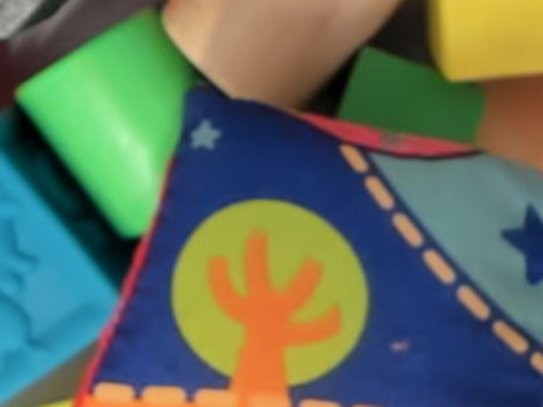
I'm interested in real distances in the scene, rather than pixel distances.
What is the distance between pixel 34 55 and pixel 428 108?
10.4 cm

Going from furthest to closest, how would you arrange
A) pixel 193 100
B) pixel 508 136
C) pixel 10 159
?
pixel 508 136 → pixel 10 159 → pixel 193 100

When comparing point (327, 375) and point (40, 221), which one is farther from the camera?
point (40, 221)

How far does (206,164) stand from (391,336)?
0.045 m

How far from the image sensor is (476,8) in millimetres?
216

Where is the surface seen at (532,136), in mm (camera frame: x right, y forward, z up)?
(67, 244, 17)

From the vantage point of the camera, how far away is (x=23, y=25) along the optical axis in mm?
217

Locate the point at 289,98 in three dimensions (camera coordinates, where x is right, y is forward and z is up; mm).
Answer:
(5, 233, 26)

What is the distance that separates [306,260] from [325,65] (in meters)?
0.081

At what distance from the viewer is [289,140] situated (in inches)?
6.89

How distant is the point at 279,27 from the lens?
0.226 metres

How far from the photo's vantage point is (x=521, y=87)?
24.7cm

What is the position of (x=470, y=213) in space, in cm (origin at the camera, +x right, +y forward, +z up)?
(3.6, 17.2, -0.2)

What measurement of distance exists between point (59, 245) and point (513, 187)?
104 mm

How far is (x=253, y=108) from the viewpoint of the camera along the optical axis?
0.594 feet

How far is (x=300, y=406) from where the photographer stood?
155mm

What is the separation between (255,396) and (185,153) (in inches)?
1.83

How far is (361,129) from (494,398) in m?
0.057

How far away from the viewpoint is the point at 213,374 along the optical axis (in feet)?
0.511

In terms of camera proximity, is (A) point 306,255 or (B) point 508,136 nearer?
(A) point 306,255

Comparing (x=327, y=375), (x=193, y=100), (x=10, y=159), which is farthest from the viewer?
(x=10, y=159)

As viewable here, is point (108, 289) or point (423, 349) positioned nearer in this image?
point (423, 349)

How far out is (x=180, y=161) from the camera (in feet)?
0.572
